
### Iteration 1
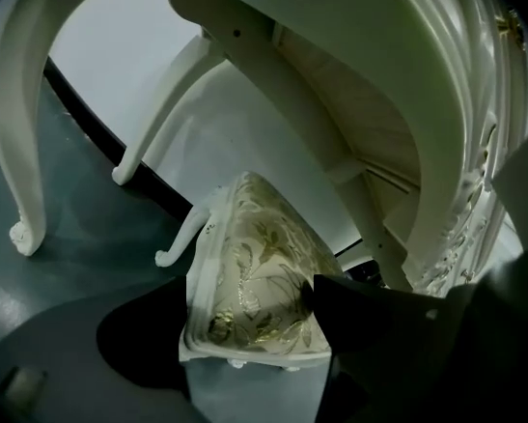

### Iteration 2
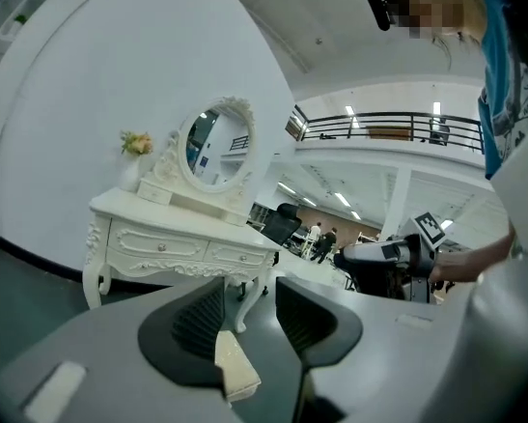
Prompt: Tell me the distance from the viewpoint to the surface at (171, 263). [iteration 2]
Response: Around 20.2 inches.

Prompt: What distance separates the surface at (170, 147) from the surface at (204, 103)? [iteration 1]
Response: About 6.8 inches, straight-line.

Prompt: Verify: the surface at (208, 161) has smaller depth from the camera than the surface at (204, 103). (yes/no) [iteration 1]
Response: no

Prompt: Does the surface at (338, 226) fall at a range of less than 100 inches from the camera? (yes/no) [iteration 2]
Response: no

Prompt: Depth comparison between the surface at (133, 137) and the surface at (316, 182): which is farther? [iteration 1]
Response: I think the surface at (316, 182).

